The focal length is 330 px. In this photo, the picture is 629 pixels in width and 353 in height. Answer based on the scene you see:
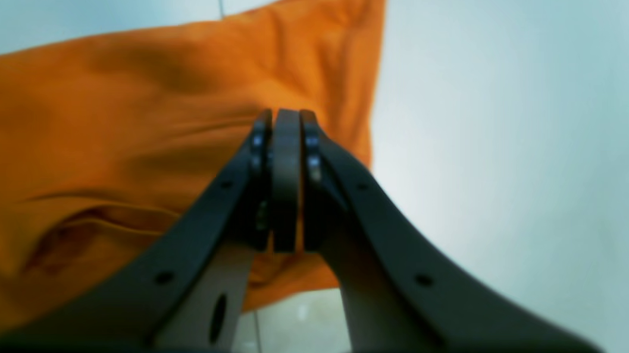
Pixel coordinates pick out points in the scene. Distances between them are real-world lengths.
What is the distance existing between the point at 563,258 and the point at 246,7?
0.232m

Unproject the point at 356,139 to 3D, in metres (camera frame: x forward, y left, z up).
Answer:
(0.181, -0.023, 0.021)

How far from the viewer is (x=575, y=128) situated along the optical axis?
0.643 ft

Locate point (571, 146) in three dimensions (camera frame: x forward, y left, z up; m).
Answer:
(0.197, -0.148, 0.018)

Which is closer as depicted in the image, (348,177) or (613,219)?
(348,177)

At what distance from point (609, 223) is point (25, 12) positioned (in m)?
0.356

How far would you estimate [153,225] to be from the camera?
0.157 meters

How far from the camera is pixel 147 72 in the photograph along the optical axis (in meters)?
0.155

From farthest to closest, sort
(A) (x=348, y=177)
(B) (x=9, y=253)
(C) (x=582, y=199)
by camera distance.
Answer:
1. (C) (x=582, y=199)
2. (B) (x=9, y=253)
3. (A) (x=348, y=177)

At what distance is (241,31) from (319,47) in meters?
0.043

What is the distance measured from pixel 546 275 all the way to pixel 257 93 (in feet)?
0.641

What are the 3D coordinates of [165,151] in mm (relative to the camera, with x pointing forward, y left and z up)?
(155, 73, 12)

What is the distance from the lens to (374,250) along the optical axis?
0.066 meters

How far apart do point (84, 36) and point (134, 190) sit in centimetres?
8.5

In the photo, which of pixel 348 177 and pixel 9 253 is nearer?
pixel 348 177

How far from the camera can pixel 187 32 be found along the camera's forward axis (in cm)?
15.8

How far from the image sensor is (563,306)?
202mm

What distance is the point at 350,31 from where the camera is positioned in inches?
7.06

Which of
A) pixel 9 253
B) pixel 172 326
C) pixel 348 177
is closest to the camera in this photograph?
pixel 172 326

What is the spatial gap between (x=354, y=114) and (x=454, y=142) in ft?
0.197

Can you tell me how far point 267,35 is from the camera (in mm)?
171

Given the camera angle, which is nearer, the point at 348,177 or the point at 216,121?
the point at 348,177

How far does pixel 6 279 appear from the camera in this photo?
0.486 feet
